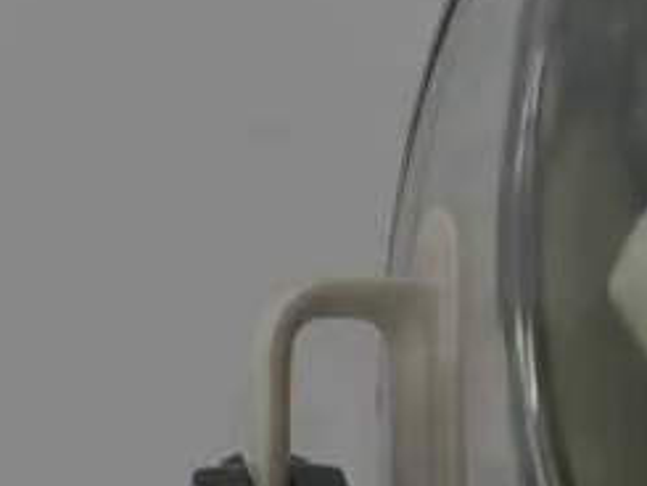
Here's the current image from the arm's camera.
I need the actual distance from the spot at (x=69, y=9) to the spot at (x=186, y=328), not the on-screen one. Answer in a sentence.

I get 8.6 inches.

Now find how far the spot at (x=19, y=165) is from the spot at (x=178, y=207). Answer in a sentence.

I get 4.0 inches.

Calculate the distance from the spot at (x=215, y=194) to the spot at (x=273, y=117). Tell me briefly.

Estimated: 2.4 inches.

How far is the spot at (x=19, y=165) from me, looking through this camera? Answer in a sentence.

I'd say 20.5 inches.

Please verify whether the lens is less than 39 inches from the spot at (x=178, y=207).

Yes.

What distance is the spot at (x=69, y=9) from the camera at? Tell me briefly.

21.5 inches.

